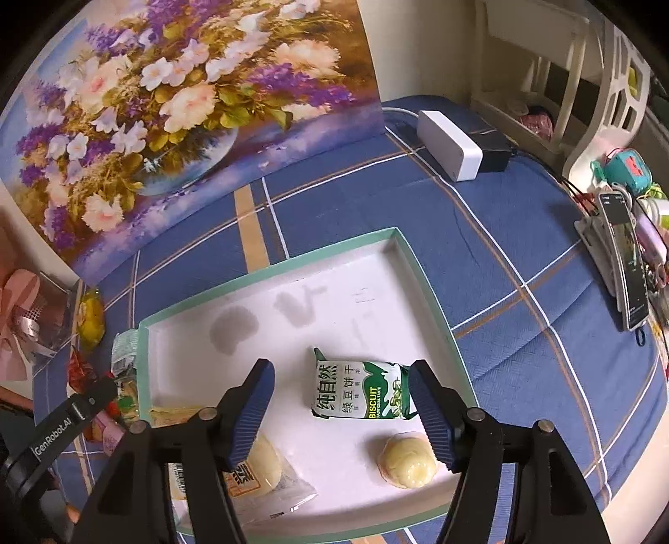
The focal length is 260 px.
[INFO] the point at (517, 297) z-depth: 201 millimetres
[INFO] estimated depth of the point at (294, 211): 287 millimetres
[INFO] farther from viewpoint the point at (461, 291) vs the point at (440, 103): the point at (440, 103)
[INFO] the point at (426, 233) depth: 245 millimetres
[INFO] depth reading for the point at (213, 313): 245 millimetres
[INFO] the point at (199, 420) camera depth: 67 millimetres
